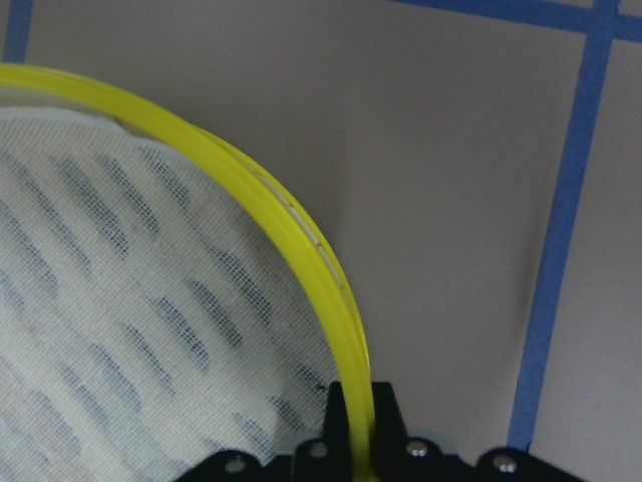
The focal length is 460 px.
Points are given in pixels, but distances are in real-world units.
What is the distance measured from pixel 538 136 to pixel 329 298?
114mm

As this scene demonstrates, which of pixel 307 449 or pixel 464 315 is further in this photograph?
pixel 464 315

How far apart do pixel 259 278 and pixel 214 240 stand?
0.80 inches

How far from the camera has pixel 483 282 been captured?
184 millimetres

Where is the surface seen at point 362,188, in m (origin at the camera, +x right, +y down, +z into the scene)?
(0.014, -0.020, 0.185)

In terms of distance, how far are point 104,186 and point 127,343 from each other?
0.06 m

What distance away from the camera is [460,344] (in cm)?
18.5

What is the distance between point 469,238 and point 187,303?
11.0cm

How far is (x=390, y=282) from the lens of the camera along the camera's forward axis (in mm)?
186

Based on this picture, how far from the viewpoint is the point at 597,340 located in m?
0.18

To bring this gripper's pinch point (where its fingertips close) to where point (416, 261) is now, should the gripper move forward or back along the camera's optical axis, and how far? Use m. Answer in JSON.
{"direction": "forward", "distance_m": 0.025}

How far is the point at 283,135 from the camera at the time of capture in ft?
0.61

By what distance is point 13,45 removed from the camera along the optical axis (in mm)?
193

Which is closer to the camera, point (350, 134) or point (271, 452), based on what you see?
point (271, 452)

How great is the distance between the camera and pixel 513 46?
7.08 inches

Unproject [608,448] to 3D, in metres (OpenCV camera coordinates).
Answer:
(0.112, 0.084, 0.183)

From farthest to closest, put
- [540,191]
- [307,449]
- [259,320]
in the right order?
1. [540,191]
2. [259,320]
3. [307,449]

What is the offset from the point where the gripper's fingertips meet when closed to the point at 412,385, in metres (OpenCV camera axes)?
(0.024, -0.001, 0.027)

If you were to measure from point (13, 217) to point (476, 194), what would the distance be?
172mm

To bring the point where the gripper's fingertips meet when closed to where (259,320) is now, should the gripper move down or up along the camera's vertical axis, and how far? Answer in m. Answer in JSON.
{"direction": "up", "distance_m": 0.031}

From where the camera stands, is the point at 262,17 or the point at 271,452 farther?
the point at 262,17

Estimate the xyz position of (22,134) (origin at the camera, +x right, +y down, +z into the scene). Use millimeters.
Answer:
(-101, -34, 153)

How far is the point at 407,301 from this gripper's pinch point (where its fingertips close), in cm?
4.8

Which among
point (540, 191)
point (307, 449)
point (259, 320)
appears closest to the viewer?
point (307, 449)

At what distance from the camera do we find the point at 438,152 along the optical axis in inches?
7.21

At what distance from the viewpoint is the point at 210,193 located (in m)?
0.15
